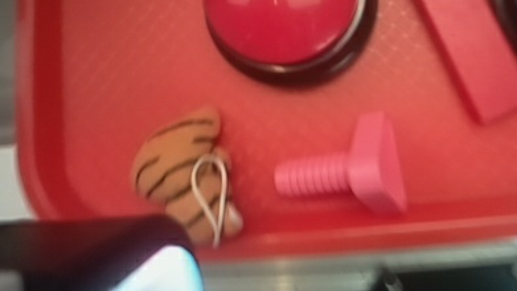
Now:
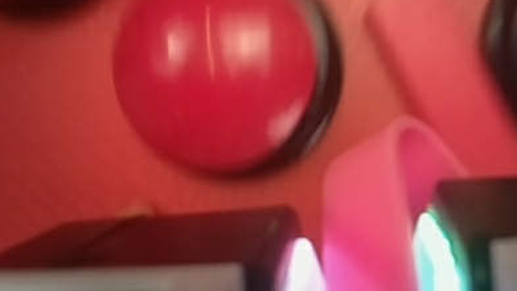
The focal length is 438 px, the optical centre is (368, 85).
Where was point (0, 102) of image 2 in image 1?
[103, 28]
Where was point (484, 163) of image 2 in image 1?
[486, 82]
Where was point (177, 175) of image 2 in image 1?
[242, 89]
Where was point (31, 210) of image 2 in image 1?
[120, 115]
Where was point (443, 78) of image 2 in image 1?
[455, 14]
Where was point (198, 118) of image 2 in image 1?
[268, 30]
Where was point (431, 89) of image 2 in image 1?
[445, 22]
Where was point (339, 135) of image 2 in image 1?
[371, 62]
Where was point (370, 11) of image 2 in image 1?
out of view
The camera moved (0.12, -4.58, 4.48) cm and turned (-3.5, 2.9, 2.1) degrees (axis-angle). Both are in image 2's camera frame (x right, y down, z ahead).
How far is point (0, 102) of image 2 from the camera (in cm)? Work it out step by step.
In image 1: (103, 28)
Lens distortion: too large to triangulate
Depth ≈ 17.3 cm
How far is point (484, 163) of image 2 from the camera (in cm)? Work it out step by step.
In image 1: (486, 82)
Lens distortion: small
With the camera's turn undone = (486, 82) rotated by (3.5, -2.9, -2.1) degrees = (462, 52)
Shift in y = 52 - 163 = -111 px
Pixels from centre = 52 - 85 = -33 px
Depth = (focal length · move down - pixels from centre · move ahead) / shift = (438 · (-4.58) - (-33) · 4.48) / (-111) = (-2006.04 - (-147.84)) / (-111) = -1858.2 / (-111) = 16.7 cm
